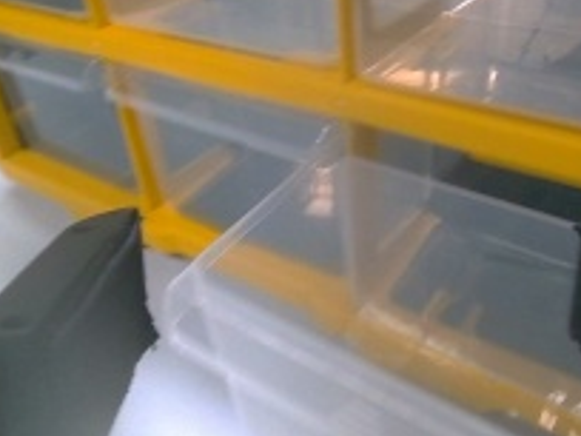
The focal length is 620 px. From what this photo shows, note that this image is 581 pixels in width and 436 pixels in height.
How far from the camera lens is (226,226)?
29.3 cm

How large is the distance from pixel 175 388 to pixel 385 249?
110 millimetres

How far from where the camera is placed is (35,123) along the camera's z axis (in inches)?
14.00

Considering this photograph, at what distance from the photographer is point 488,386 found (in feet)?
0.723

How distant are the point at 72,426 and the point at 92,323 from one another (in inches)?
0.50

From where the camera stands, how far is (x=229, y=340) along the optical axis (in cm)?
14.5

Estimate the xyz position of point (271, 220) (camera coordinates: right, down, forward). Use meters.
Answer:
(-0.005, 0.001, 0.174)

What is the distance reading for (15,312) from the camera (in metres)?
0.072

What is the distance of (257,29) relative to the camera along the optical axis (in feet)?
0.689

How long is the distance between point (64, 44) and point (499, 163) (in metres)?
0.194

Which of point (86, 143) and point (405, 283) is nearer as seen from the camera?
point (405, 283)

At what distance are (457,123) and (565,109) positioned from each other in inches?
1.13

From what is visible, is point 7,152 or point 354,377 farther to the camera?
point 7,152

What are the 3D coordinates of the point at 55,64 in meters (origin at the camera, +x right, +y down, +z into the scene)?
(-0.107, -0.070, 0.283)

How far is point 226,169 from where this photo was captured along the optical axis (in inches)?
10.55

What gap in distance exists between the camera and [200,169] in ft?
0.917

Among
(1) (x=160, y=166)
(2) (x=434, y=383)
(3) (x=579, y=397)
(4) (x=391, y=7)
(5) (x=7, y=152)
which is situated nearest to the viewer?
(4) (x=391, y=7)

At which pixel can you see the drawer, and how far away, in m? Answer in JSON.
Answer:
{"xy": [414, 337], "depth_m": 0.234}
